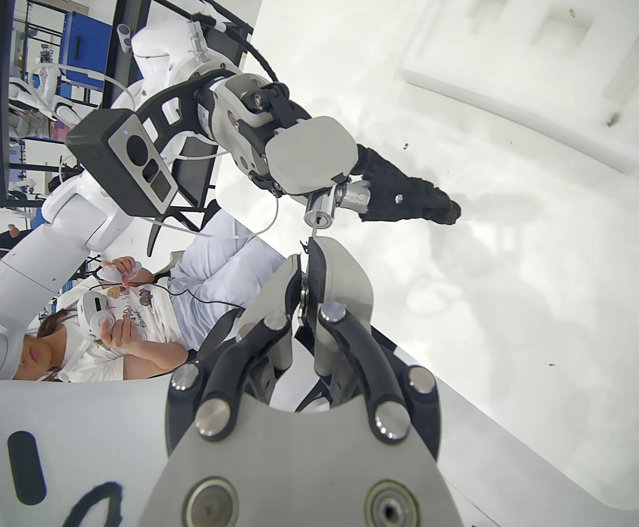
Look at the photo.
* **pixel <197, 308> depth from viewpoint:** 79.1 cm
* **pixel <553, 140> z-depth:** 26.2 cm
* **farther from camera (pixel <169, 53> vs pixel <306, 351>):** pixel <306, 351>
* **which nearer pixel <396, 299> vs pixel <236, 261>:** pixel <396, 299>
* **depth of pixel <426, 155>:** 35.4 cm
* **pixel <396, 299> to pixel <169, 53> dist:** 43.2 cm
